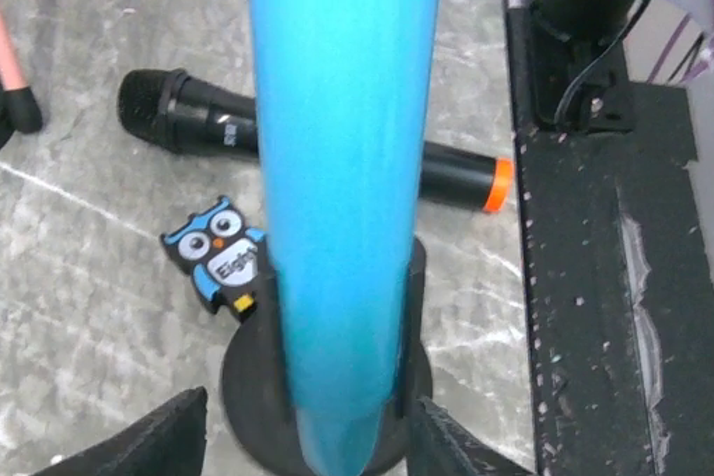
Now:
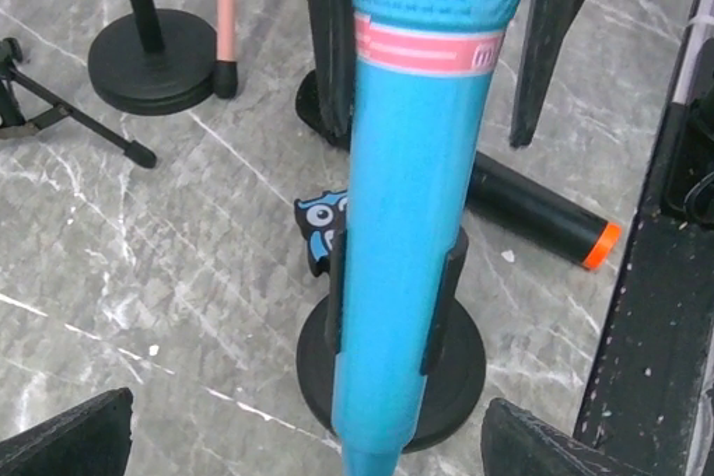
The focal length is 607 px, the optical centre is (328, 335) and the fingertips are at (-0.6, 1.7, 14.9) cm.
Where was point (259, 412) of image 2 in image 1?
out of view
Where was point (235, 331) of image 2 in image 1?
[145, 405]
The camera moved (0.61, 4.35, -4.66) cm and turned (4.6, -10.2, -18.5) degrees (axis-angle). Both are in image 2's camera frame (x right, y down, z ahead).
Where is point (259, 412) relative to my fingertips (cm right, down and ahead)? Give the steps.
Match in image 1: out of view, so can't triangulate
Estimated depth ≈ 36.3 cm
Right of the camera = (x - centre x) * depth / focal length = (259 - 328) * 36.3 / 607 = -4.1 cm
Down from the camera = (y - centre y) * depth / focal length = (412 - 335) * 36.3 / 607 = 4.6 cm
Offset = (right, down, depth) - fingertips = (-4.1, 4.6, 36.3) - (-0.6, 1.7, 14.9) = (-3.5, 2.9, 21.4) cm
Would the fingertips close on that exact spot? no
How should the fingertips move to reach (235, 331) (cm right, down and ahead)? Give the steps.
Match in image 1: (145, 405)
Lens distortion: small
Without the rotation = (145, 405) rotated by (-4.6, 10.2, 18.5) degrees = (235, 407)
Shift in y = 407 - 331 = 76 px
Pixels from centre = 407 - 335 = 72 px
Depth = (focal length * move down - pixels from centre * move ahead) / shift = (607 * 4.35 - 72 * (-4.66)) / 76 = (2640.45 - (-335.52)) / 76 = 2975.97 / 76 = 39.2 cm
Right of the camera = (x - centre x) * depth / focal length = (235 - 328) * 39.2 / 607 = -6.0 cm
Down from the camera = (y - centre y) * depth / focal length = (331 - 335) * 39.2 / 607 = -0.3 cm
Offset = (right, down, depth) - fingertips = (-6.0, -0.3, 39.2) - (-0.6, 1.7, 14.9) = (-5.4, -2.0, 24.3) cm
Would the fingertips close on that exact spot? no
